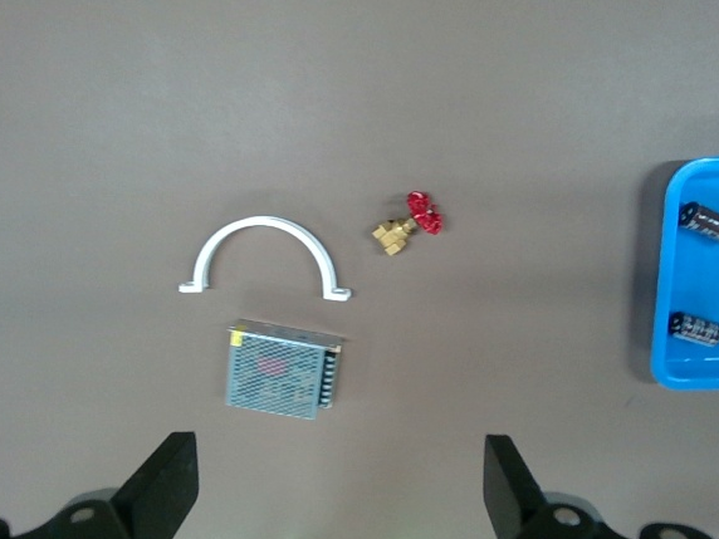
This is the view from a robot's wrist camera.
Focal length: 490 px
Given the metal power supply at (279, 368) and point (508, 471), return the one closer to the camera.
point (508, 471)
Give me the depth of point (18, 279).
61 centimetres
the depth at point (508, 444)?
14 centimetres
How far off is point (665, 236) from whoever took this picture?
51 centimetres
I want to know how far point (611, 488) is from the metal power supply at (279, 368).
46 centimetres
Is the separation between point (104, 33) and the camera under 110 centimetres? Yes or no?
yes
